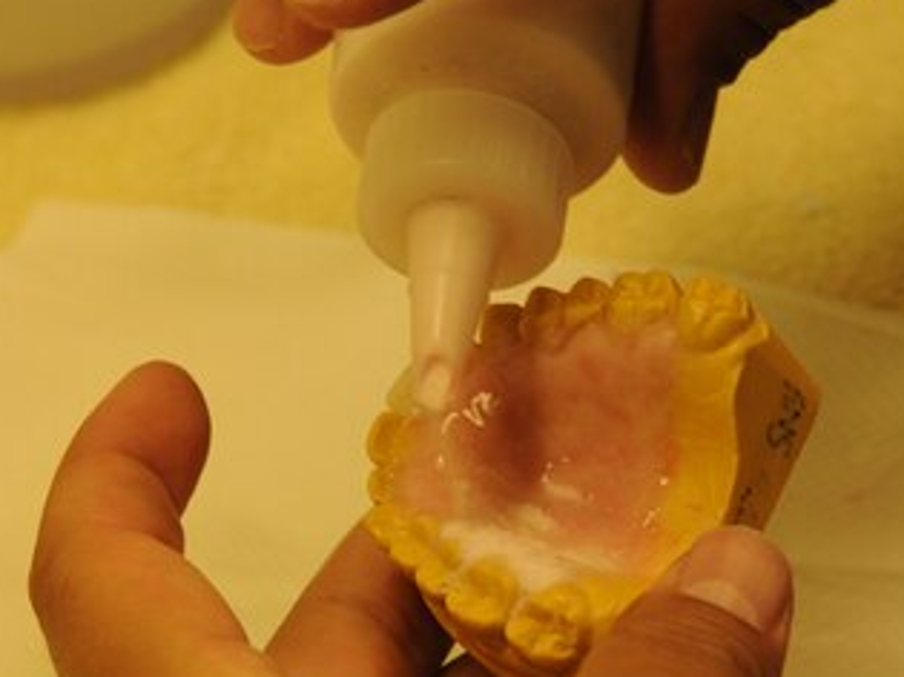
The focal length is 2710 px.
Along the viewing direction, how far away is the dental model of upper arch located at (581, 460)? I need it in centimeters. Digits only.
44.8
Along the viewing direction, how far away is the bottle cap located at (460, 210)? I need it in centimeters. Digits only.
40.4
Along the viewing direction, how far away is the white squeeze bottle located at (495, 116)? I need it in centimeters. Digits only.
40.4
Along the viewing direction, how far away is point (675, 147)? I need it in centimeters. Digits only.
48.3
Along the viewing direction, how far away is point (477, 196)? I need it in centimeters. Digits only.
40.3
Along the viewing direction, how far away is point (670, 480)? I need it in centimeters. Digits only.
43.5
